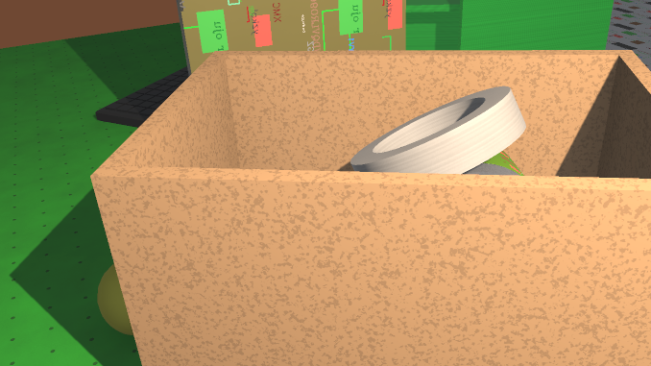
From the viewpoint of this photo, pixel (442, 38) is 1780 millimetres away.
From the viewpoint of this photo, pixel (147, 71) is 990 millimetres away.
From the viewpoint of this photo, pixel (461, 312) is 313 millimetres away.
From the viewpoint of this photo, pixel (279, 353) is 345 millimetres away.
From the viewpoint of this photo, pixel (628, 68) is 402 millimetres away.
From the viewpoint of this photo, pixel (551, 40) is 1456 millimetres away.
